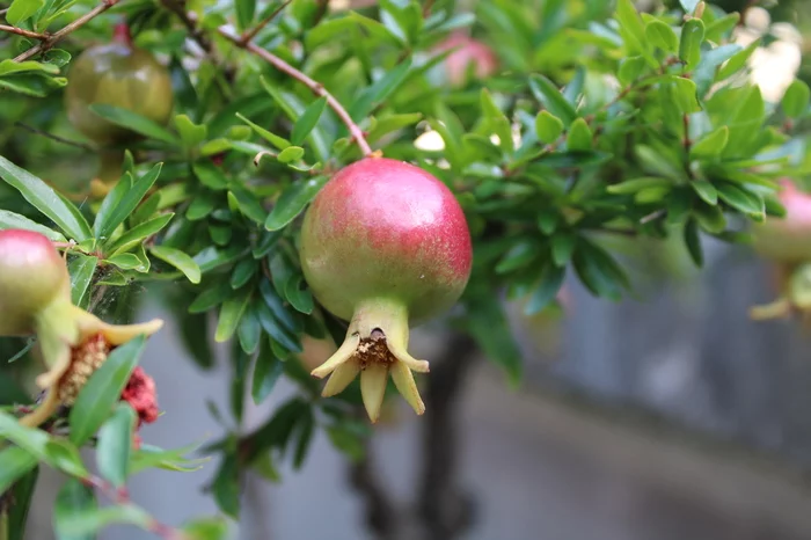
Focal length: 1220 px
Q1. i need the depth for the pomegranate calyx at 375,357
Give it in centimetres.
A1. Roughly 36.5 cm.

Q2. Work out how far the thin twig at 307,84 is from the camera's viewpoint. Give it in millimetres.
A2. I'd say 412 mm.

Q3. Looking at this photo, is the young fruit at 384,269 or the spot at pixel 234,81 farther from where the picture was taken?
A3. The spot at pixel 234,81 is further away.

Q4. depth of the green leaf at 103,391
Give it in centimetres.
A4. 31.7 cm, roughly.

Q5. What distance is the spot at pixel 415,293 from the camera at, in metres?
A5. Depth: 0.361 m.

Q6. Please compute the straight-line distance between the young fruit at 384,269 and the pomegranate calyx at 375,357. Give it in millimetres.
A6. Close to 29 mm.

